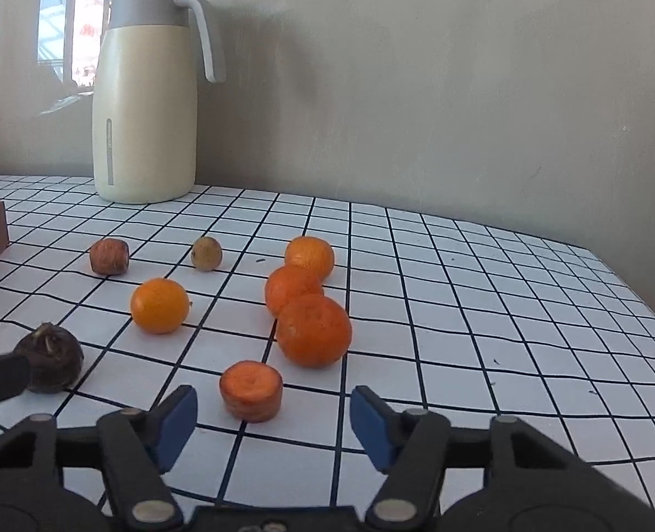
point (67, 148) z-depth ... 21.9 inches
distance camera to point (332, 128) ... 21.0 inches
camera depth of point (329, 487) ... 6.2 inches
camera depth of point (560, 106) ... 19.4 inches
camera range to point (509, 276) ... 15.7 inches
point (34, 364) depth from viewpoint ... 6.5 inches
